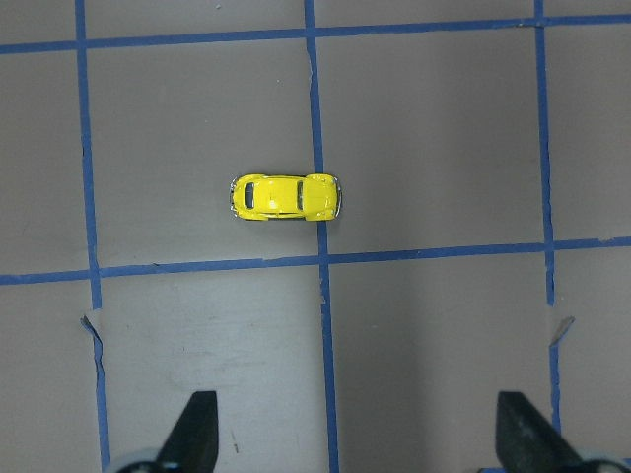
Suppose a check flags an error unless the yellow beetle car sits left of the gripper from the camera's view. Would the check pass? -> yes
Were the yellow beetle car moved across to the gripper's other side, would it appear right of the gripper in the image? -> yes
